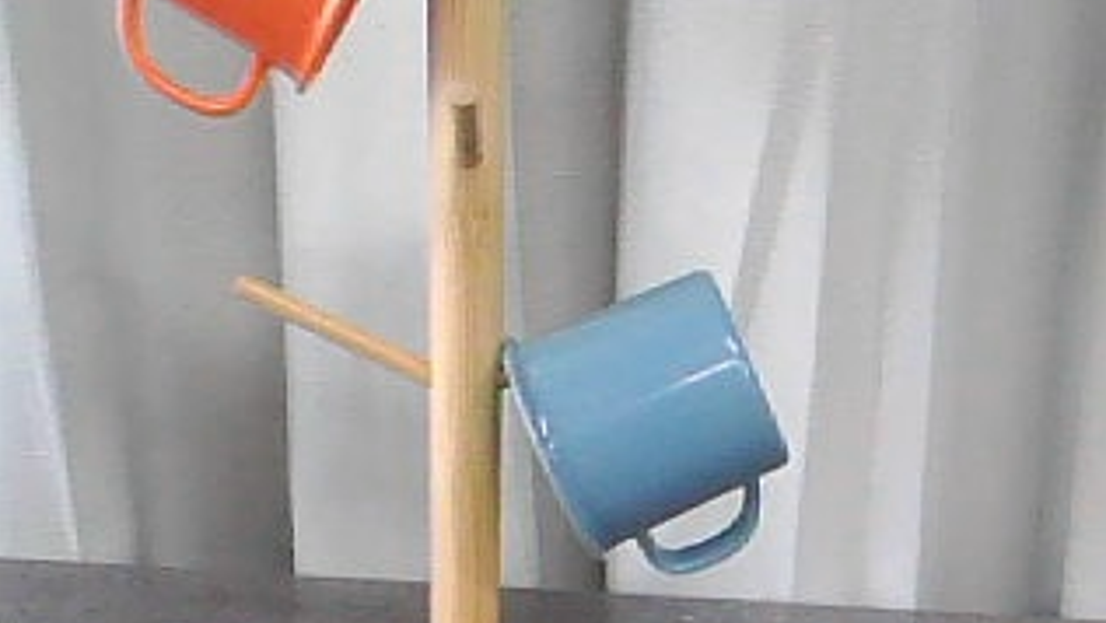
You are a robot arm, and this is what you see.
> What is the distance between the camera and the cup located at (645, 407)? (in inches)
Somewhere near 19.5 inches.
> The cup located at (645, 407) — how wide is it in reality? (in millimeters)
Maybe 67 millimeters.
